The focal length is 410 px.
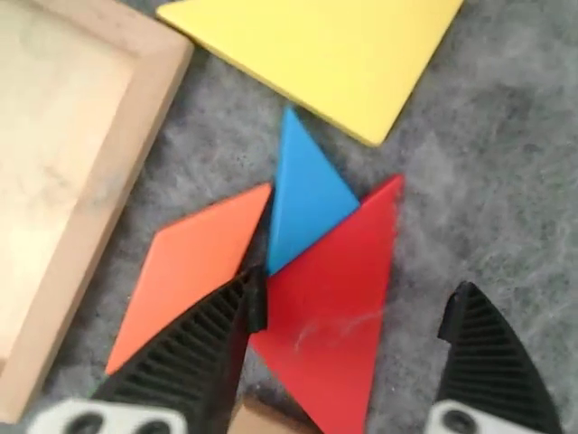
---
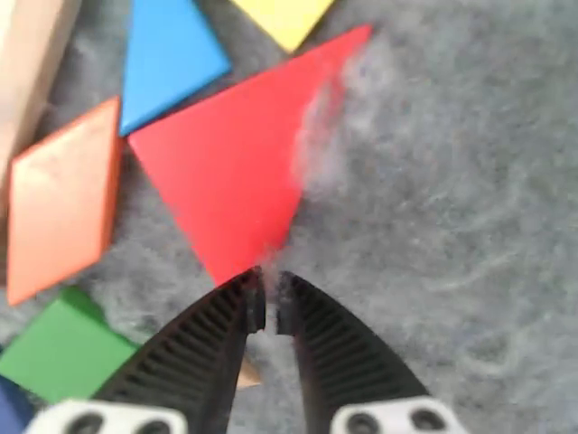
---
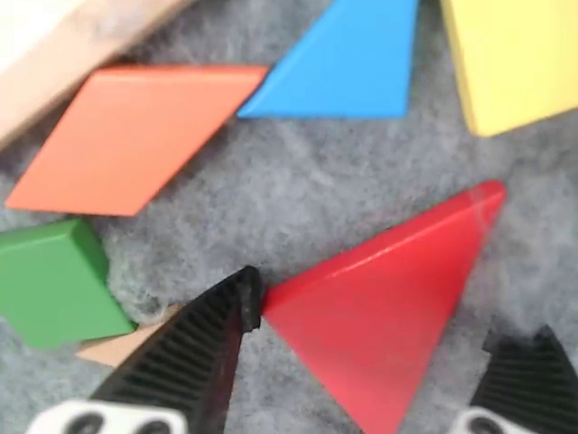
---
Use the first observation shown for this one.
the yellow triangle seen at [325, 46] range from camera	10.9 cm
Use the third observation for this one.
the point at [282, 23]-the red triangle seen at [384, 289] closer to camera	the point at [282, 23]
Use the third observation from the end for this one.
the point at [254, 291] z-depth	11.1 cm
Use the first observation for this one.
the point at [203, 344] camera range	9.2 cm
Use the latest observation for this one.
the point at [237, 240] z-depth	11.1 cm
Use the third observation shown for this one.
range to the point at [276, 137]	9.5 cm
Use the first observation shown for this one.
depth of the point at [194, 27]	10.5 cm
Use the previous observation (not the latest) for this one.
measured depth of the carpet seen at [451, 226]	13.2 cm
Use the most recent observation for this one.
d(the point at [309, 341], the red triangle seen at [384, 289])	2.8 cm
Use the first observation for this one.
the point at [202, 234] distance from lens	11.6 cm
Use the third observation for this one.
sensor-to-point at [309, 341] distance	11.8 cm
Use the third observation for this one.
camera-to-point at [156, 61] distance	8.7 cm
